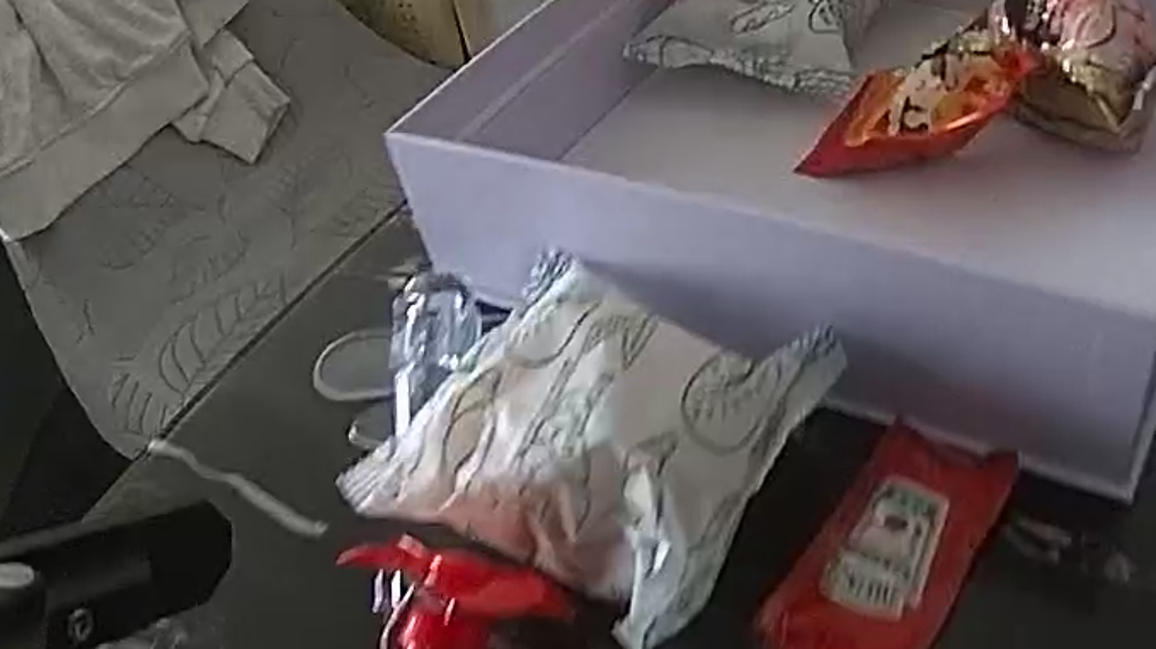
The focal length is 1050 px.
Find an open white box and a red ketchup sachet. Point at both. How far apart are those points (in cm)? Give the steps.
Open white box: at (795, 275), depth ~ 24.8 cm
Red ketchup sachet: at (881, 556), depth ~ 23.6 cm
Gap across the image ~ 6.8 cm
Depth gap = 24.8 - 23.6 = 1.2 cm
Total distance = sqrt(gap across the image**2 + depth gap**2) = sqrt(6.8**2 + 1.2**2) = 6.9 cm
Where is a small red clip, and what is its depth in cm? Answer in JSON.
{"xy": [446, 607], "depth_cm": 22.4}
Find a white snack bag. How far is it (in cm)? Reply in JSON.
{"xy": [600, 453], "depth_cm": 22.1}
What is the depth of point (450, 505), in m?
0.238
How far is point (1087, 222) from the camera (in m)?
0.311
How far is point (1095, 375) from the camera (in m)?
0.224
